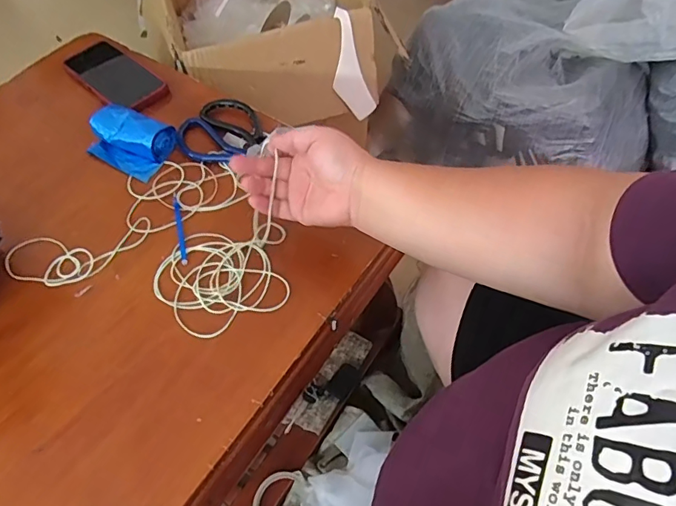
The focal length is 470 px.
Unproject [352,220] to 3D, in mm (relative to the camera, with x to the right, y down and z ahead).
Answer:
(13, -29, 428)

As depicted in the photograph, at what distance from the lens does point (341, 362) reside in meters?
0.780

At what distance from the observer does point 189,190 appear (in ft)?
1.882

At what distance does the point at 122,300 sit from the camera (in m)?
0.495

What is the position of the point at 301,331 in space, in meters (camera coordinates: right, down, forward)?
(-0.036, 0.077, 0.467)

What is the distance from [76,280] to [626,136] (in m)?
0.945

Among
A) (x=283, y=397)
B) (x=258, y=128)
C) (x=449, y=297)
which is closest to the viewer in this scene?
(x=283, y=397)

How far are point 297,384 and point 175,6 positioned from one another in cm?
91.1

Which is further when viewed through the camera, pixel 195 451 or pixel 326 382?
pixel 326 382

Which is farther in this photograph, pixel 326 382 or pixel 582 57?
pixel 582 57

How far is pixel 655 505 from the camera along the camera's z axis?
0.183 metres

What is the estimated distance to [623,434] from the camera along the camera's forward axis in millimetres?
201

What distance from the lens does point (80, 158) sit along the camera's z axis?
60.6 cm

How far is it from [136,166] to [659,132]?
932 mm

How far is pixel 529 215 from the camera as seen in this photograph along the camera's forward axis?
1.142ft

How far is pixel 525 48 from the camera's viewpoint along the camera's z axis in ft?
2.755

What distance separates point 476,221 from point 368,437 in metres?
0.425

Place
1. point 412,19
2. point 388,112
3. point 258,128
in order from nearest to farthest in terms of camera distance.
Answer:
1. point 258,128
2. point 388,112
3. point 412,19

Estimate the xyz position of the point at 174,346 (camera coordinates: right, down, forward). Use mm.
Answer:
(-160, 92, 464)

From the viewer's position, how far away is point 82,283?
508mm

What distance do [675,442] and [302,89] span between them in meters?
0.734

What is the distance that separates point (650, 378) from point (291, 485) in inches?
23.99
